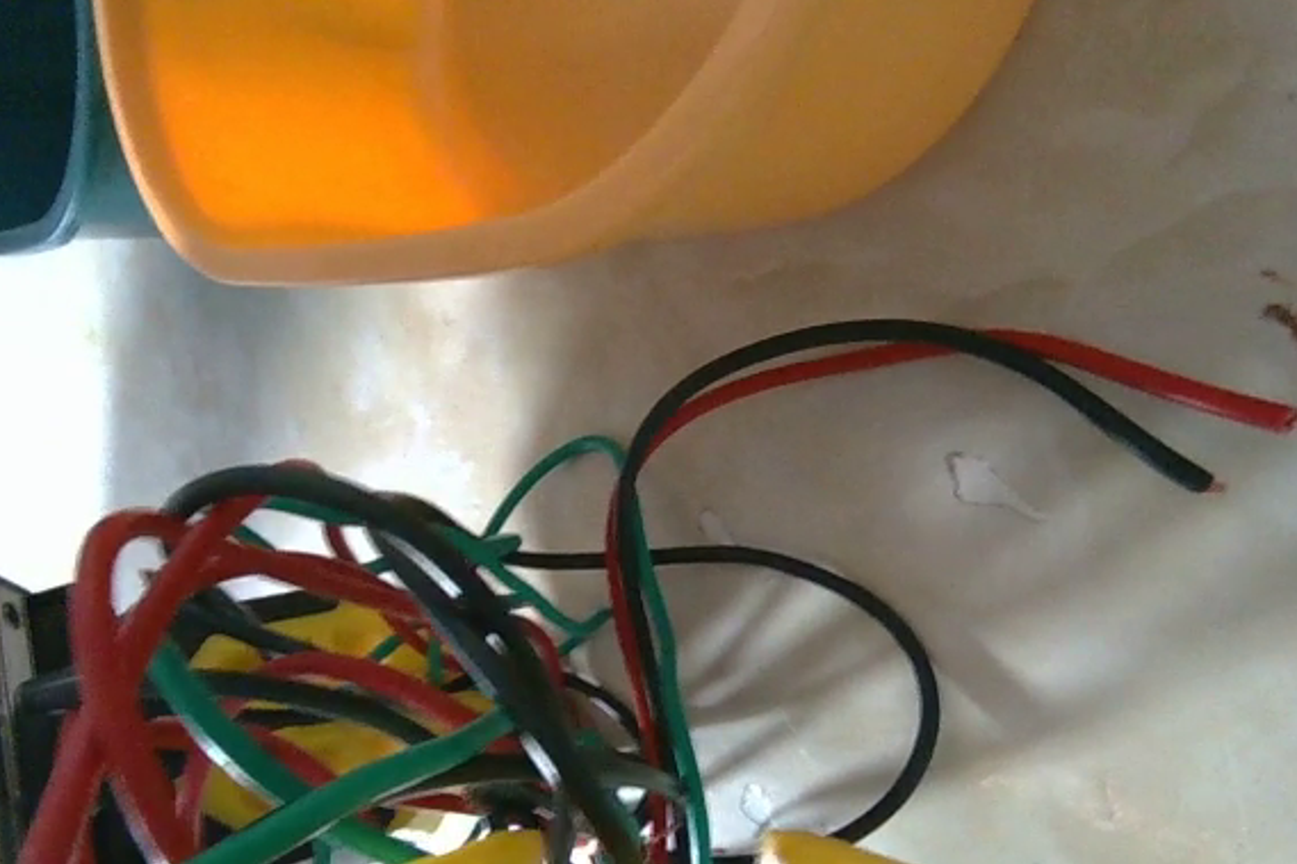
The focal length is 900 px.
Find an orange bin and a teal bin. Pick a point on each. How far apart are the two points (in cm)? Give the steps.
Orange bin: at (322, 128), depth: about 17.1 cm
Teal bin: at (23, 172), depth: about 27.8 cm
Offset in the image plane: about 13.8 cm
Depth offset = 27.8 - 17.1 = 10.7 cm
Total distance = sqrt(offset in the image plane^2 + depth offset^2) = sqrt(13.8^2 + 10.7^2) = 17.5 cm
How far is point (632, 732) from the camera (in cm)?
18.9
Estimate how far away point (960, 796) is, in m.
0.14
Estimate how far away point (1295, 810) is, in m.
0.11
